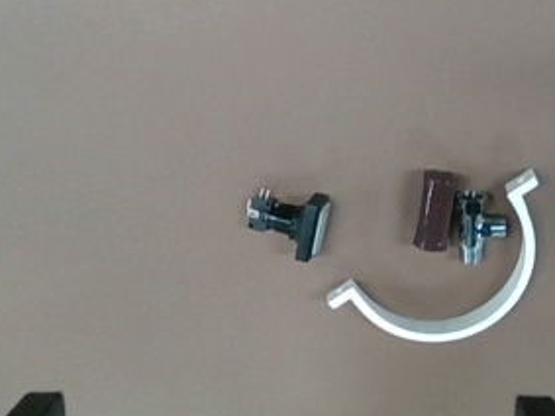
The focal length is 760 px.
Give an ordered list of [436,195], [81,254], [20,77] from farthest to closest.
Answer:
[81,254] → [20,77] → [436,195]

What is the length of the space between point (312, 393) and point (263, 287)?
110 mm

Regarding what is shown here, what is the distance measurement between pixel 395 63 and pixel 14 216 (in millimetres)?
351

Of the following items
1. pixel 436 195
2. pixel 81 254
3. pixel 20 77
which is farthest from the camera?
pixel 81 254

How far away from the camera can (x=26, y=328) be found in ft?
2.331

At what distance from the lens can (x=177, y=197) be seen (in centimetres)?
64.9

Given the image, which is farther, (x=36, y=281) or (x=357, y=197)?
(x=36, y=281)

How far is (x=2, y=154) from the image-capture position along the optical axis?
0.659 metres

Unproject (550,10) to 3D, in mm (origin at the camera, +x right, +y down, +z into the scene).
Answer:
(209, -151, 558)

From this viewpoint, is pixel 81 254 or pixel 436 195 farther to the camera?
pixel 81 254

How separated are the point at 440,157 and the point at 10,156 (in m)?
0.360

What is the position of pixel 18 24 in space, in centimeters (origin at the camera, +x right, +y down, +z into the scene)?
(-20.8, -14.9, 62.0)

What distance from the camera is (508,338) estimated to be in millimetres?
649

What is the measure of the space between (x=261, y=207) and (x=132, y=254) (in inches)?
4.99

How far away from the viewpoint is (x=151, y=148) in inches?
25.15

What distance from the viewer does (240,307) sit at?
2.214 ft

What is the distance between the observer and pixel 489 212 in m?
0.616

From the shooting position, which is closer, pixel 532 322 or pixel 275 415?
pixel 532 322

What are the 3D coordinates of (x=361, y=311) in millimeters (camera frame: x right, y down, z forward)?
(71, 85, 640)

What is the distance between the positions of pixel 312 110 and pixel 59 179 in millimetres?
224

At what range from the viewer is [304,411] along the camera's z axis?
0.699m

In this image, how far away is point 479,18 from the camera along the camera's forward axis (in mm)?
567

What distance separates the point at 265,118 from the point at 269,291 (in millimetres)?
152
